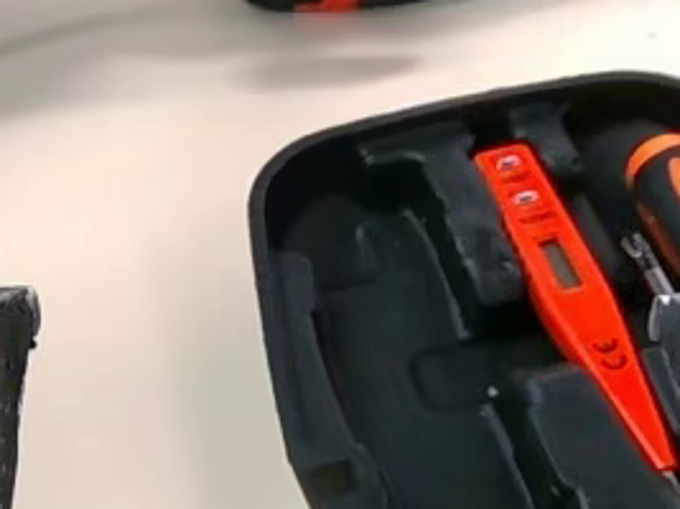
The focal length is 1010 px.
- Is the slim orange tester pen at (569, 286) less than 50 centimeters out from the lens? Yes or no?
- yes
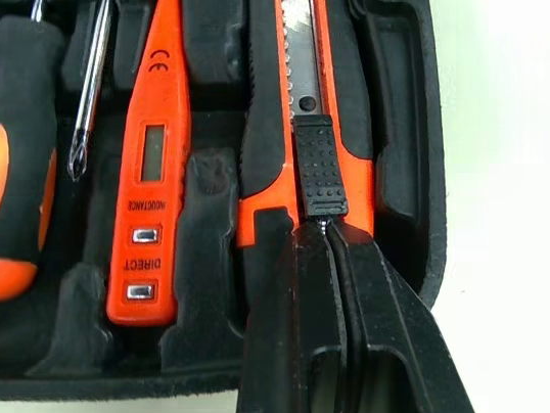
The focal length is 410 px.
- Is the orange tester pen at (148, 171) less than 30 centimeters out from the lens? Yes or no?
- yes
